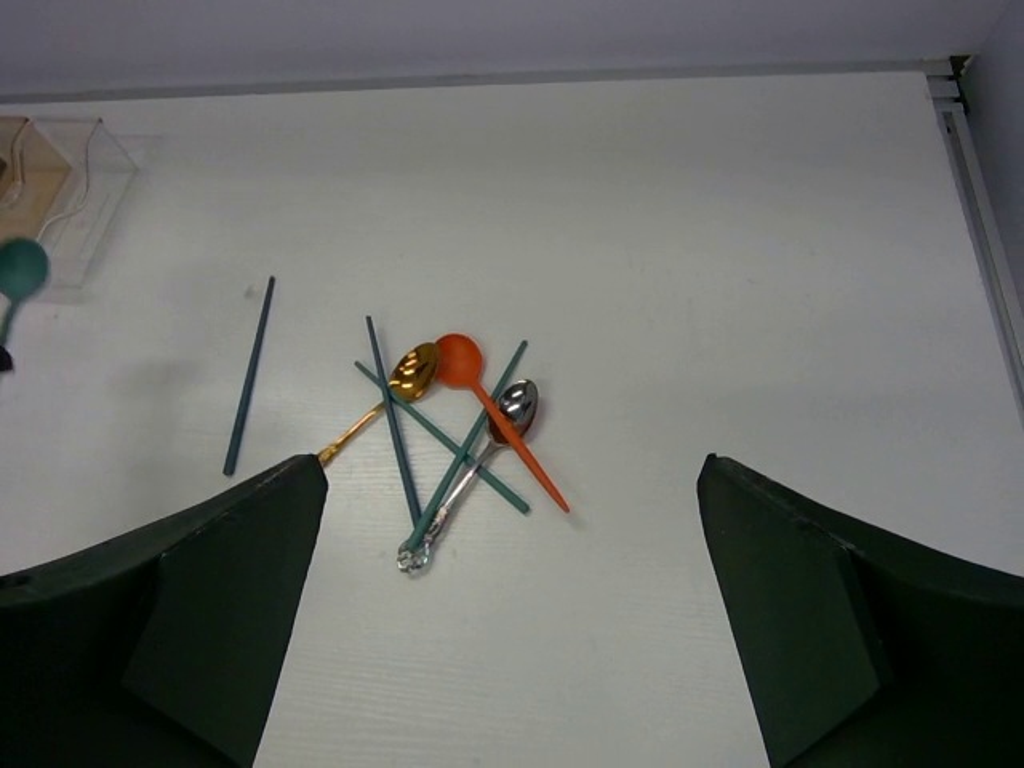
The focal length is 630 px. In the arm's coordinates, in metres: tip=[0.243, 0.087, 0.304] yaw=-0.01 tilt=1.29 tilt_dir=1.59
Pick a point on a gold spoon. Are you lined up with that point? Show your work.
Gold spoon: at (413, 375)
Going straight down, the gripper lands at: (559, 602)
Error right in the picture ≈ -0.107 m
Error up in the picture ≈ 0.167 m
Picture right, in the arm's axes = (cos(yaw), sin(yaw)) = (cos(-0.01), sin(-0.01)) = (1.000, -0.010)
Picture up, in the arm's axes = (-sin(yaw), cos(yaw)) = (0.010, 1.000)
Move = error right * picture right + error up * picture up = -0.107 * (1.000, -0.010) + 0.167 * (0.010, 1.000) = (-0.105, 0.168) m
Target = tip + move = (0.243, 0.087) + (-0.105, 0.168) = (0.138, 0.255) m
Distance to move = sqrt((-0.105)^2 + 0.168^2) = 0.198 m
Lined up (within 0.02 m)? 0.198 >= 0.02, so no
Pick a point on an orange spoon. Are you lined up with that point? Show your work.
Orange spoon: at (460, 367)
Going straight down, the gripper lands at: (559, 602)
Error right in the picture ≈ -0.072 m
Error up in the picture ≈ 0.175 m
Picture right, in the arm's axes = (cos(yaw), sin(yaw)) = (cos(-0.01), sin(-0.01)) = (1.000, -0.010)
Picture up, in the arm's axes = (-sin(yaw), cos(yaw)) = (0.010, 1.000)
Move = error right * picture right + error up * picture up = -0.072 * (1.000, -0.010) + 0.175 * (0.010, 1.000) = (-0.070, 0.176) m
Target = tip + move = (0.243, 0.087) + (-0.070, 0.176) = (0.173, 0.263) m
Distance to move = sqrt((-0.070)^2 + 0.176^2) = 0.189 m
Lined up (within 0.02 m)? 0.189 >= 0.02, so no
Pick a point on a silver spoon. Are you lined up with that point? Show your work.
Silver spoon: at (517, 404)
Going straight down, the gripper lands at: (559, 602)
Error right in the picture ≈ -0.025 m
Error up in the picture ≈ 0.137 m
Picture right, in the arm's axes = (cos(yaw), sin(yaw)) = (cos(-0.01), sin(-0.01)) = (1.000, -0.010)
Picture up, in the arm's axes = (-sin(yaw), cos(yaw)) = (0.010, 1.000)
Move = error right * picture right + error up * picture up = -0.025 * (1.000, -0.010) + 0.137 * (0.010, 1.000) = (-0.024, 0.137) m
Target = tip + move = (0.243, 0.087) + (-0.024, 0.137) = (0.219, 0.224) m
Distance to move = sqrt((-0.024)^2 + 0.137^2) = 0.139 m
Lined up (within 0.02 m)? 0.139 >= 0.02, so no
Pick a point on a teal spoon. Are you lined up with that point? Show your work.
Teal spoon: at (26, 272)
Going straight down, the gripper lands at: (559, 602)
Error right in the picture ≈ -0.355 m
Error up in the picture ≈ 0.204 m
Picture right, in the arm's axes = (cos(yaw), sin(yaw)) = (cos(-0.01), sin(-0.01)) = (1.000, -0.010)
Picture up, in the arm's axes = (-sin(yaw), cos(yaw)) = (0.010, 1.000)
Move = error right * picture right + error up * picture up = -0.355 * (1.000, -0.010) + 0.204 * (0.010, 1.000) = (-0.353, 0.208) m
Target = tip + move = (0.243, 0.087) + (-0.353, 0.208) = (-0.110, 0.295) m
Distance to move = sqrt((-0.353)^2 + 0.208^2) = 0.410 m
Lined up (within 0.02 m)? 0.410 >= 0.02, so no
